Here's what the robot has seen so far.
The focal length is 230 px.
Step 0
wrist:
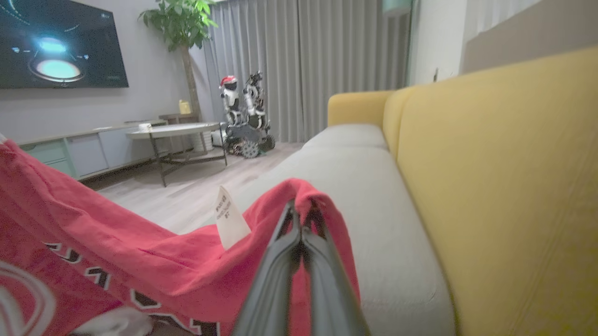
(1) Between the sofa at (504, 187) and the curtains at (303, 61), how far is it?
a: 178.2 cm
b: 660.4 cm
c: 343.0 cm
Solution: c
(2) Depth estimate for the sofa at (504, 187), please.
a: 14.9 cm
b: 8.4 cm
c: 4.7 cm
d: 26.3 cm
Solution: d
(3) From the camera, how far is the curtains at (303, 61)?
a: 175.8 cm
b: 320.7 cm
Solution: b
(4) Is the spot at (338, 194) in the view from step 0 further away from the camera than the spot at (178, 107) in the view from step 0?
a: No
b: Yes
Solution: a
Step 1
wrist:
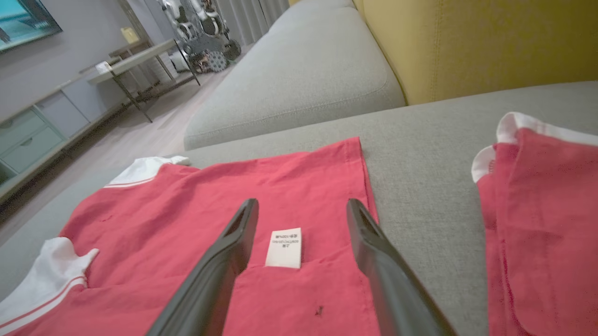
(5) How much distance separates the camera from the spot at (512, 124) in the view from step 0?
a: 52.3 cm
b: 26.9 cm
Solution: b
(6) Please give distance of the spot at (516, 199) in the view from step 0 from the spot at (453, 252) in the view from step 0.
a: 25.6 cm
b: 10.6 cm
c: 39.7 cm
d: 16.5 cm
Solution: d
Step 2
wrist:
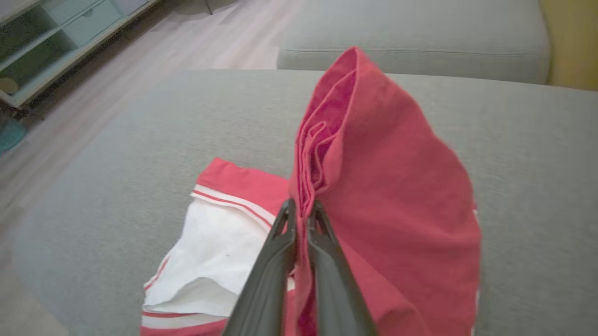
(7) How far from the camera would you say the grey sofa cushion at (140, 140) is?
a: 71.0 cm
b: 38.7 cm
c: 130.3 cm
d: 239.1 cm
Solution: b
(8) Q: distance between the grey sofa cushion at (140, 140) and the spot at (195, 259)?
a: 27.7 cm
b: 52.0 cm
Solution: a
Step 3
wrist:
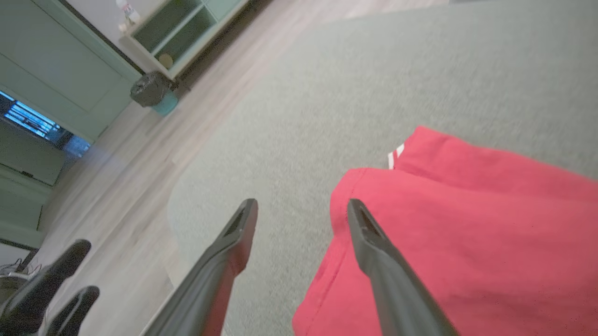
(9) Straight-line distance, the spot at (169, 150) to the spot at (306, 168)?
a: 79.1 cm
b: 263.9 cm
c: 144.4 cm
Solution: c
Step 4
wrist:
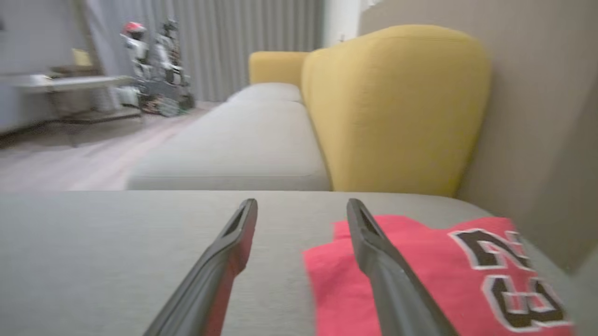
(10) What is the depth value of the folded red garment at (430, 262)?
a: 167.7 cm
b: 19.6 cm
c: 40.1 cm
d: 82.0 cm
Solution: b
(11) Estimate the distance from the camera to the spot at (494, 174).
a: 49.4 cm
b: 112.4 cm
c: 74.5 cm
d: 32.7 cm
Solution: a
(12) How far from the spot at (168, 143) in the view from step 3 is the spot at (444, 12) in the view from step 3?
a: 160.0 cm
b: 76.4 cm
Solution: a
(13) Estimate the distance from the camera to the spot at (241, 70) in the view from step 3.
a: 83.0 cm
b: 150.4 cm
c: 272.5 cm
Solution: b
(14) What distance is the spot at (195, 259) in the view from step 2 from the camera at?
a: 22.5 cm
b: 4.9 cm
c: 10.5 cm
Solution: a
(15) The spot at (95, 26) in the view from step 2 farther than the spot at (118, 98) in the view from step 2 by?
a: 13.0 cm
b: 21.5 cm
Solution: b
